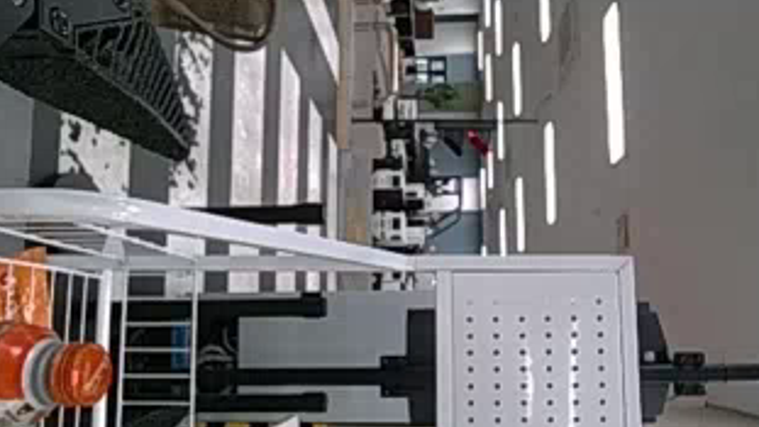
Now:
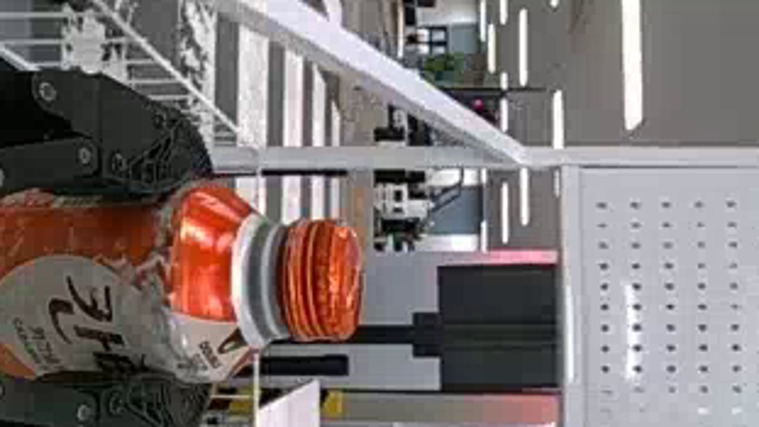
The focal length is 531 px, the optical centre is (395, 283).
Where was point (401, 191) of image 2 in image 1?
[399, 219]
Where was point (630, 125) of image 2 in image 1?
[614, 159]
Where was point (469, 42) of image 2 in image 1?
[468, 71]
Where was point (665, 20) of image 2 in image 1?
[643, 61]
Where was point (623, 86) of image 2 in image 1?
[607, 121]
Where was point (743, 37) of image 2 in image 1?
[712, 81]
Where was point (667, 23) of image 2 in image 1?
[645, 63]
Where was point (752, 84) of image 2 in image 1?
[721, 125]
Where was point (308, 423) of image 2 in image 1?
out of view
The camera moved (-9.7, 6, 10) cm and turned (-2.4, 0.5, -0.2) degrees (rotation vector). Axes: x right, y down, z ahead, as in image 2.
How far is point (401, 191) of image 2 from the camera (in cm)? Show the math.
Match in image 1: (399, 219)
Lens distortion: small
Corrected for the turn = (399, 219) rotated by (2.4, -0.5, 0.2) degrees = (395, 196)
Parallax in x = 395 - 401 = -6 px, too small to triangulate
Depth ~ 772.0 cm
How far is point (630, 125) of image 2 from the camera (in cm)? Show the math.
Match in image 1: (614, 159)
Lens distortion: small
Corrected for the turn = (614, 159) rotated by (2.4, -0.5, 0.2) degrees = (611, 137)
Parallax in x = 611 - 630 = -19 px
Pixels from centre = 611 - 395 = 216 px
Depth = (focal length * move right - pixels from centre * move ahead) / parallax = (531 * (-9.7) - 216 * 10) / (-19) = (-5150.7 - 2160) / (-19) = -7310.7 / (-19) = 384.8 cm
